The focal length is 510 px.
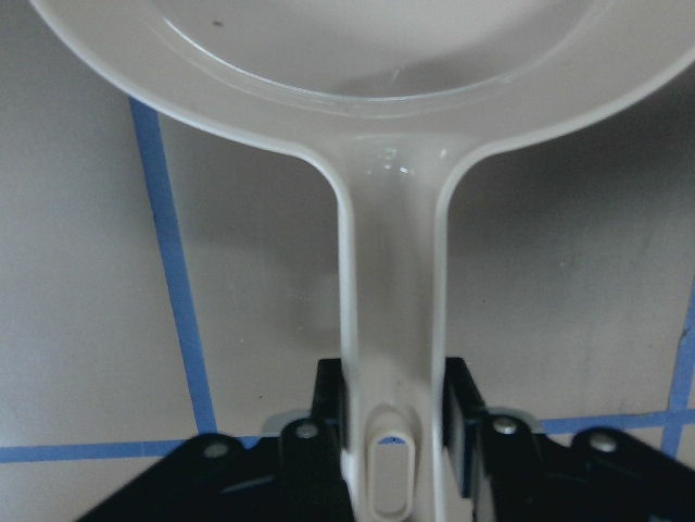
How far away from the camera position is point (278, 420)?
25.1cm

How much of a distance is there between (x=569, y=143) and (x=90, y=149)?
19.1 centimetres

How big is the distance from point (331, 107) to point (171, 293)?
0.109 m

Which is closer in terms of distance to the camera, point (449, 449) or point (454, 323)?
point (449, 449)

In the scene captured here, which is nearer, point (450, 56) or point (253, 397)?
point (450, 56)

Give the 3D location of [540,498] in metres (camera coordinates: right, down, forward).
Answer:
(0.029, 0.037, 0.079)

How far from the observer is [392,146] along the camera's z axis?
0.153m

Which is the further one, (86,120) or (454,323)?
(454,323)

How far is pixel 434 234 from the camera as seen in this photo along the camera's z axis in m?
0.146

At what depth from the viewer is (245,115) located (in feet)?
0.510

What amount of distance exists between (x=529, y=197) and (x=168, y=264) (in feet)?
0.513

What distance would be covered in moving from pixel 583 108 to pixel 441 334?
0.255 feet

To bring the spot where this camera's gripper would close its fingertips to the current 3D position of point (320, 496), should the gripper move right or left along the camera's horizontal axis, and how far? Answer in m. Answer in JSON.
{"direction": "left", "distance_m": 0.017}

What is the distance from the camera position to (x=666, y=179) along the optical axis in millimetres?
211

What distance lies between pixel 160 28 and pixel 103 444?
199mm

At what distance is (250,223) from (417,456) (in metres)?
0.114

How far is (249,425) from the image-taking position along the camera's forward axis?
0.828 ft

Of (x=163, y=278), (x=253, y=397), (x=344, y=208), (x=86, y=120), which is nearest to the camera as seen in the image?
(x=344, y=208)

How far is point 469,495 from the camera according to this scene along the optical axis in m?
0.122

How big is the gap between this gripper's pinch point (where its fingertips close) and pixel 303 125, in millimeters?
86

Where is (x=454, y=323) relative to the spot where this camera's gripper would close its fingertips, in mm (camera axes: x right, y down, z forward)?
(34, -9, 75)

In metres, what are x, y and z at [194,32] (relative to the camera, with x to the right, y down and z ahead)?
(-0.057, -0.080, 0.178)

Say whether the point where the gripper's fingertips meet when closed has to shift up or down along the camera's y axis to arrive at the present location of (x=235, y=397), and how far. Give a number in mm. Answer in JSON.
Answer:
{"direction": "down", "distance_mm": 28}

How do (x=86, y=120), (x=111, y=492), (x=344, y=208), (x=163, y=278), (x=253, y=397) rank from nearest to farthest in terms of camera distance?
(x=344, y=208) → (x=86, y=120) → (x=163, y=278) → (x=253, y=397) → (x=111, y=492)

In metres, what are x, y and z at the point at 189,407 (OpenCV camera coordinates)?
(-0.081, 0.072, 0.248)

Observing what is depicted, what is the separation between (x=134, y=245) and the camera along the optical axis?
0.710 ft

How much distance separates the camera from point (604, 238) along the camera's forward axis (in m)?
0.220
